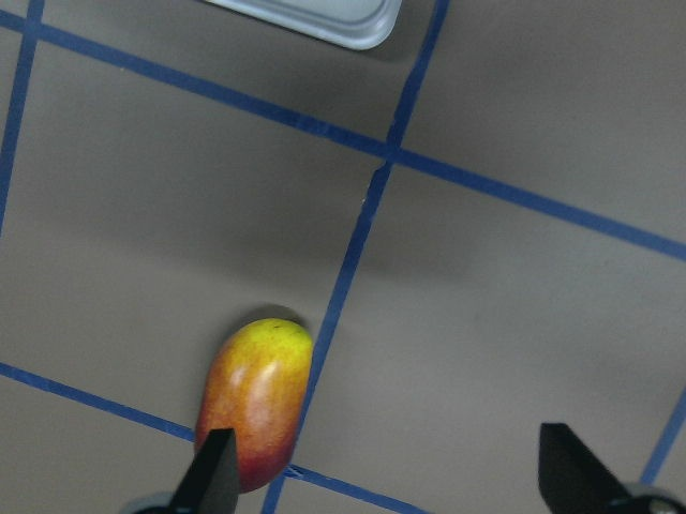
From the look of it, the mango is twenty-nine centimetres from the camera.
The TCP must translate sideways to align with the mango, by seven centimetres left.
